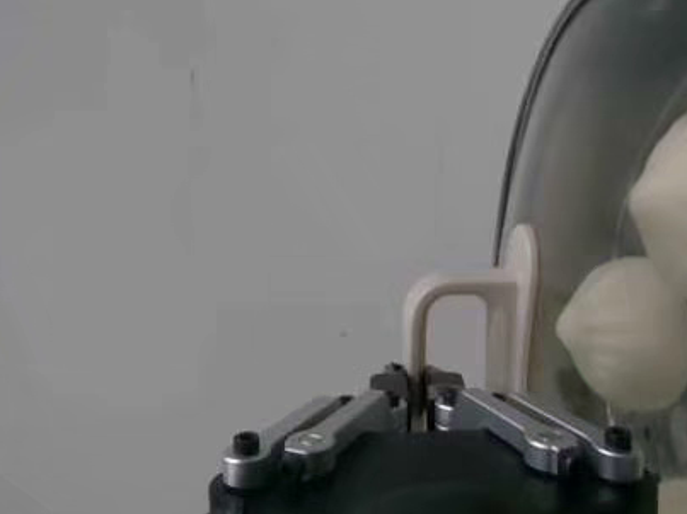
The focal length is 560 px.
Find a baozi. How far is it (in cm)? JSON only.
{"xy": [624, 329], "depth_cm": 25.7}
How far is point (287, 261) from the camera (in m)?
0.508
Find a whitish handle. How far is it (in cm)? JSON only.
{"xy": [507, 286], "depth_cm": 23.5}
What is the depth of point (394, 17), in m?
0.484
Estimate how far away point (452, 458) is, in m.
0.162
